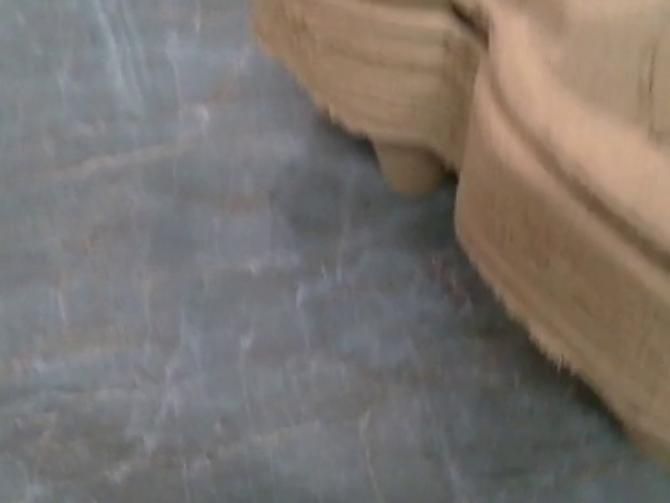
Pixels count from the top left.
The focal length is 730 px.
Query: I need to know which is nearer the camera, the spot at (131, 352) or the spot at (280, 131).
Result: The spot at (131, 352).
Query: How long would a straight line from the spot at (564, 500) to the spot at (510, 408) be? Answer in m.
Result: About 0.026 m.
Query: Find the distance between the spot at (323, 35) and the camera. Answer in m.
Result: About 0.187 m.
